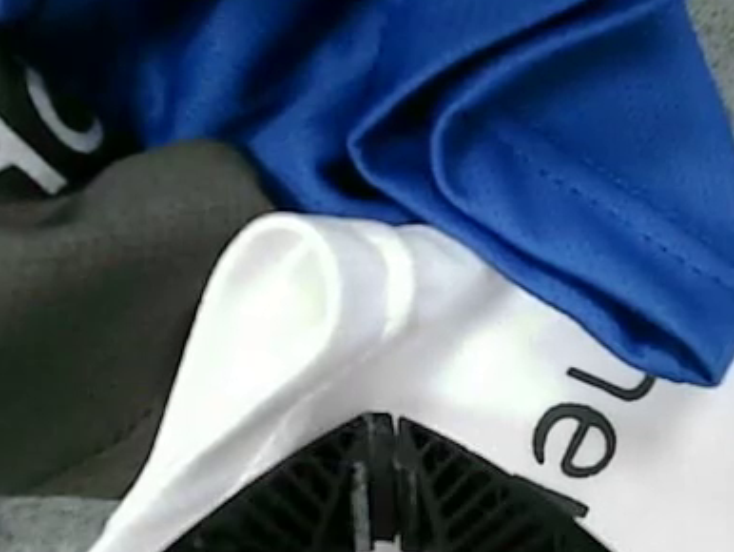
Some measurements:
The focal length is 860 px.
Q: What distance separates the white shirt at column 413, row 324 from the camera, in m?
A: about 0.122m
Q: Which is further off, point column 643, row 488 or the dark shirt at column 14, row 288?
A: point column 643, row 488
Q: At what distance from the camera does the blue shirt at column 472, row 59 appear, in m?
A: about 0.113m
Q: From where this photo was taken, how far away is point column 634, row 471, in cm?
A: about 12.7cm
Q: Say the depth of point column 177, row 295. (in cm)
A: about 11.4cm
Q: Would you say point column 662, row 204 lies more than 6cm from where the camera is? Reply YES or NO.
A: YES
